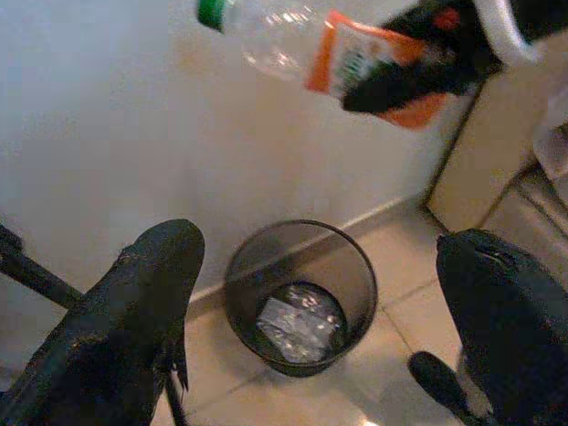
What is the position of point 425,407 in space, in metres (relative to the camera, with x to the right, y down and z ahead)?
(0.292, 0.402, 0.764)

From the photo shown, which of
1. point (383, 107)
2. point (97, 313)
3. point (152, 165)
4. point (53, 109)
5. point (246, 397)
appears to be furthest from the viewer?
point (246, 397)

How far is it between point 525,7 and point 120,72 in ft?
1.099

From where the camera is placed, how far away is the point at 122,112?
39.8 cm

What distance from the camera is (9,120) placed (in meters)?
0.349

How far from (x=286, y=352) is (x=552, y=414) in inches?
31.62

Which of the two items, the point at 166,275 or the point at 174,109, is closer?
the point at 166,275

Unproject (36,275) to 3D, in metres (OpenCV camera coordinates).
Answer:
(-0.271, 0.069, 0.409)

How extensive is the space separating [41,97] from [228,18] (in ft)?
0.703

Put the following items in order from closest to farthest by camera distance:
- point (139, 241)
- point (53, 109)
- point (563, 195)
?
point (139, 241) < point (53, 109) < point (563, 195)

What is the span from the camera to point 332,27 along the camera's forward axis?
0.235m

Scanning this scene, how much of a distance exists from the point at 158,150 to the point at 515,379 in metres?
0.448

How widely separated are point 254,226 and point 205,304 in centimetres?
25.9

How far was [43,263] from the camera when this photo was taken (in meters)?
0.496

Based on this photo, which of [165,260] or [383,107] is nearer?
[165,260]

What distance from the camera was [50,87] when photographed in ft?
1.126

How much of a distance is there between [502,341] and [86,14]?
1.216 ft

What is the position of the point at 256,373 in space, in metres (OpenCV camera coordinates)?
(-0.060, 0.344, 0.799)

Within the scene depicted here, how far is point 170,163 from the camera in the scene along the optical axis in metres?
0.481

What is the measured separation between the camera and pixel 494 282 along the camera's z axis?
0.247ft

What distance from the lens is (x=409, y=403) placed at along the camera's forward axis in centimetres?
76.7

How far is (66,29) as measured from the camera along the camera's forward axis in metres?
0.314

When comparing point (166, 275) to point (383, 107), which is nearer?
point (166, 275)
